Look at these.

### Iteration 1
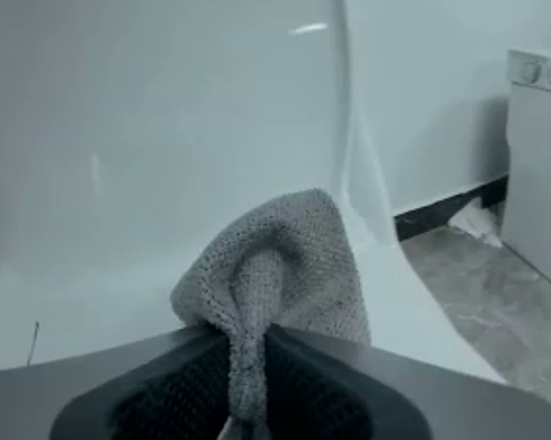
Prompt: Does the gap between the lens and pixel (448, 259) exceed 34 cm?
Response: Yes

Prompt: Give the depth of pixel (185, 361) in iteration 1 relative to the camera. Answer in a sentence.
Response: The depth of pixel (185, 361) in iteration 1 is 7.9 cm.


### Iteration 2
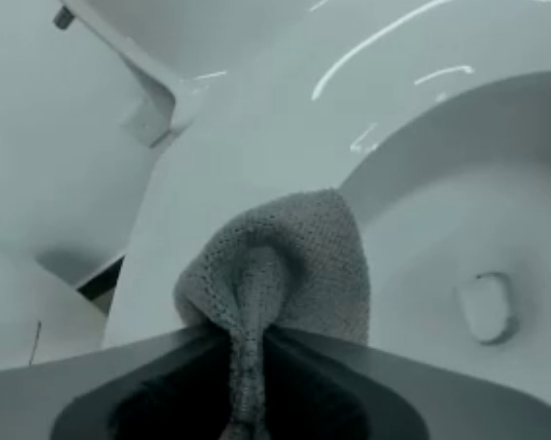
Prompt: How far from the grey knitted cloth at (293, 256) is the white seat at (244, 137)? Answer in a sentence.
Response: The estimated distance from the grey knitted cloth at (293, 256) to the white seat at (244, 137) is 8.2 cm.

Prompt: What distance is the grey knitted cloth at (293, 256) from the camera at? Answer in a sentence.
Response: From the lens, the grey knitted cloth at (293, 256) is about 11.3 cm away.


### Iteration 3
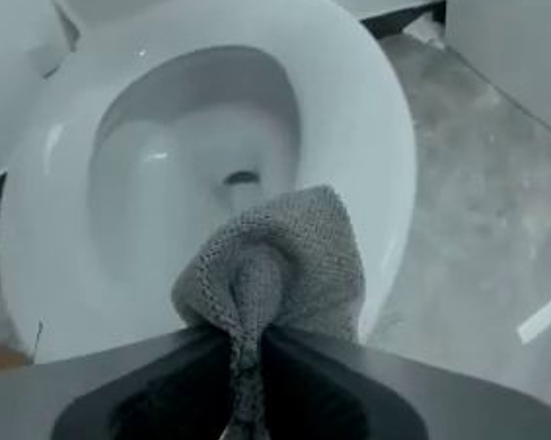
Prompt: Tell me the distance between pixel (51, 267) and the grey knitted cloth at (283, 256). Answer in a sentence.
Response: The direct distance between pixel (51, 267) and the grey knitted cloth at (283, 256) works out to 18.8 cm.


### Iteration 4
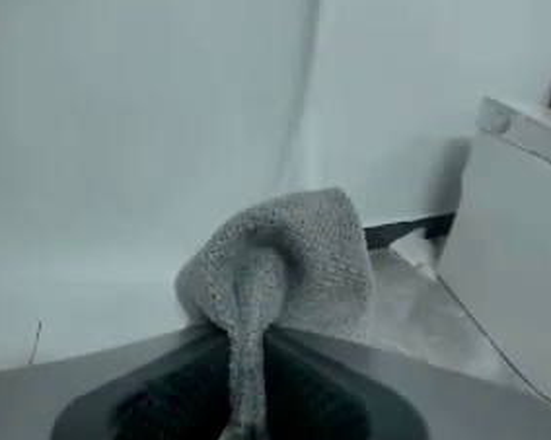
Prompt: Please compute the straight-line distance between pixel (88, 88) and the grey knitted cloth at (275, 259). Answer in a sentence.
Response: The distance from pixel (88, 88) to the grey knitted cloth at (275, 259) is 14.9 cm.

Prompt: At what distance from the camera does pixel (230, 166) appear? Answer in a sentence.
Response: The distance between the lens and pixel (230, 166) is 17.4 cm.


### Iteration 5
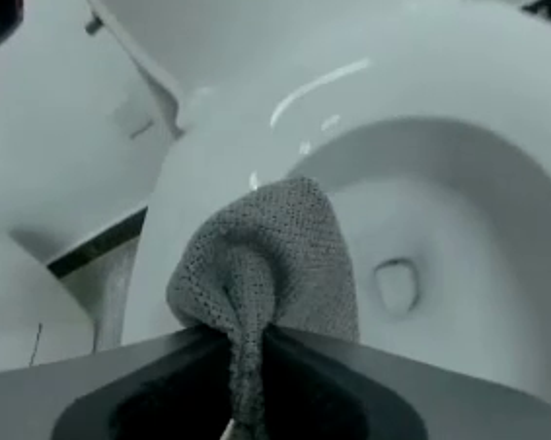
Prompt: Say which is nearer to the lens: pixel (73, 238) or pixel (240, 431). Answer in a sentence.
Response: Looking at pixel (73, 238) and pixel (240, 431), the camera sits closer to pixel (240, 431).

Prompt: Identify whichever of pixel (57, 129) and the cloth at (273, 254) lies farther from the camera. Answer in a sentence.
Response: Ranking pixel (57, 129) and the cloth at (273, 254) by depth, the farther comes out as pixel (57, 129).

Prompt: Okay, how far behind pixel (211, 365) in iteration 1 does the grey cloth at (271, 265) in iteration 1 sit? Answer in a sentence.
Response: Relative to the camera, the grey cloth at (271, 265) in iteration 1 is deeper than pixel (211, 365) in iteration 1 by 2.3 cm.

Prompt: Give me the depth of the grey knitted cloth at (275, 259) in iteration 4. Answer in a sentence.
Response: The z-distance from the camera to the grey knitted cloth at (275, 259) in iteration 4 is 11.3 cm.


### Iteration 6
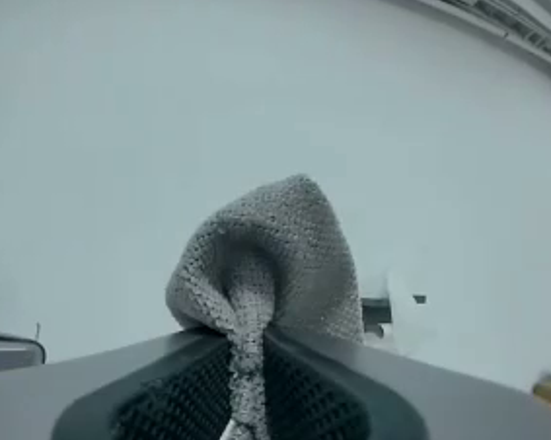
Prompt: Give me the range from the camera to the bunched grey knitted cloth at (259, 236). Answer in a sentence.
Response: Along the camera's viewing axis, the bunched grey knitted cloth at (259, 236) is 10.8 cm out.

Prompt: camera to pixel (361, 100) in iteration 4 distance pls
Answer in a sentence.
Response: From the lens, pixel (361, 100) in iteration 4 is about 61.3 cm away.

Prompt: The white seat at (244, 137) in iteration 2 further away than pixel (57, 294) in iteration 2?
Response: No

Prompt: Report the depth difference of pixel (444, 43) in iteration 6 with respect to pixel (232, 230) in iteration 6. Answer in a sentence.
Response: Depth-wise, pixel (444, 43) in iteration 6 exceeds pixel (232, 230) in iteration 6 by 120.4 cm.

